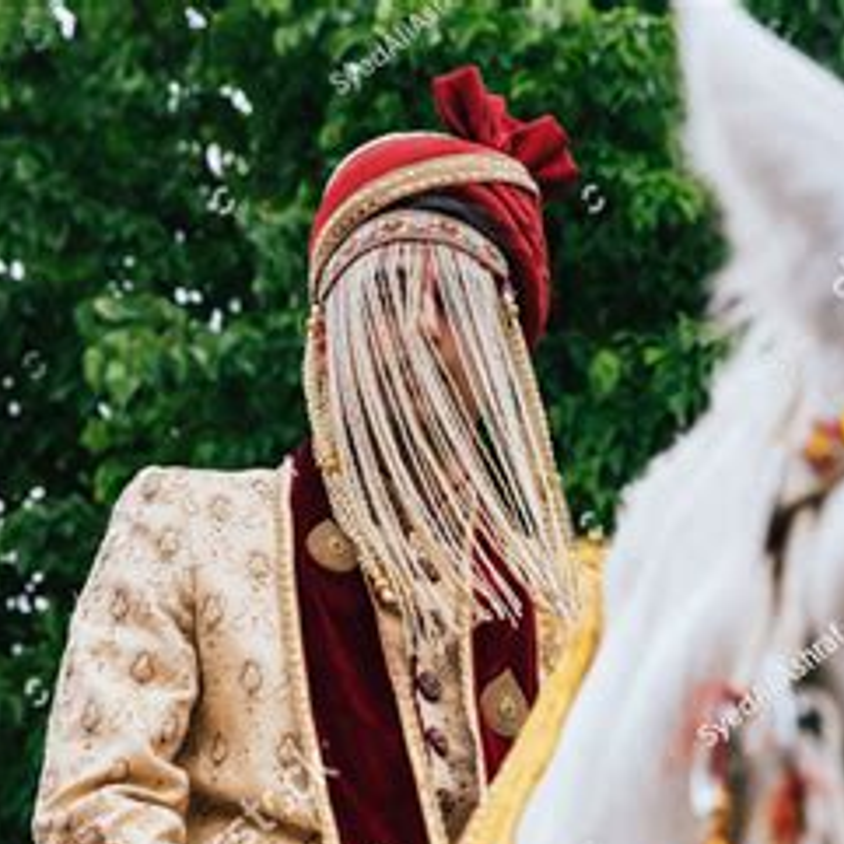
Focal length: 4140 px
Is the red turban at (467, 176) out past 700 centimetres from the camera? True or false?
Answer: False.
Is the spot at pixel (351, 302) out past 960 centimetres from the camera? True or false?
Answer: False.
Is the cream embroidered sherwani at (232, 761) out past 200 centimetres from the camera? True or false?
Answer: True.
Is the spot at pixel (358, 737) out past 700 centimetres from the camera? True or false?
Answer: False.
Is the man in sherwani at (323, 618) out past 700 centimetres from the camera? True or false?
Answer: False.
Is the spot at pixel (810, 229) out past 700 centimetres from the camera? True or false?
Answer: False.
